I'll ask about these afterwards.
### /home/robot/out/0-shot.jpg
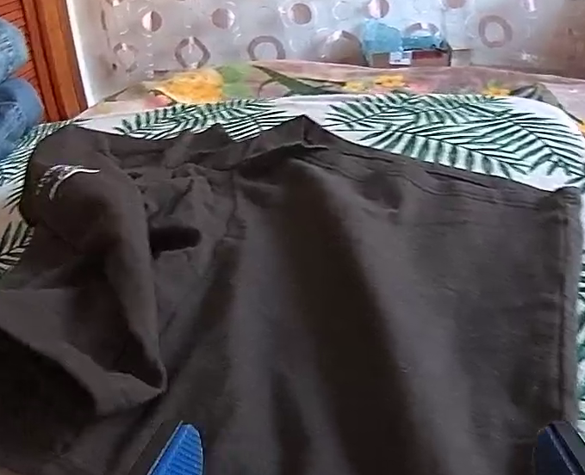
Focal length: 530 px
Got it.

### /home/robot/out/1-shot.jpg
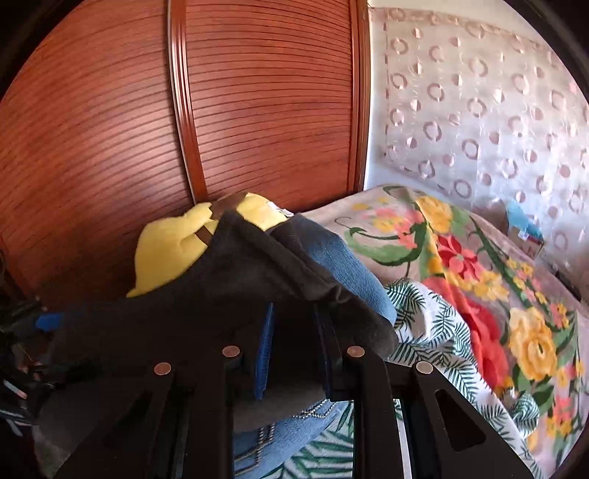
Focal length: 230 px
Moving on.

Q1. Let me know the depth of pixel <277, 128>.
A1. That's 66.6 cm.

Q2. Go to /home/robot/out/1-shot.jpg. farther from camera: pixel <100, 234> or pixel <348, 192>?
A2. Pixel <348, 192>.

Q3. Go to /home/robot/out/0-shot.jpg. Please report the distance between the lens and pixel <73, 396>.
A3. Around 18.2 cm.

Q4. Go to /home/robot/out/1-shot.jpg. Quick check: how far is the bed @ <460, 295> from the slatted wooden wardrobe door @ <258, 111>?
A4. That's roughly 81.8 cm.

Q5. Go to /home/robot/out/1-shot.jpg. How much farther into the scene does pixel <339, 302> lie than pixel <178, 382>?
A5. By about 5.7 cm.

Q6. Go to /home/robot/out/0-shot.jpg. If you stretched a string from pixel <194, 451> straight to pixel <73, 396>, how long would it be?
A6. Somewhere around 9.7 cm.

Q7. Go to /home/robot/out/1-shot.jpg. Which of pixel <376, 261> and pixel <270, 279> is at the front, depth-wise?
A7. Pixel <270, 279> is nearer the lens.

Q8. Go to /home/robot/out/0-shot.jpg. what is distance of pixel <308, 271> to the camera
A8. About 23.2 cm.

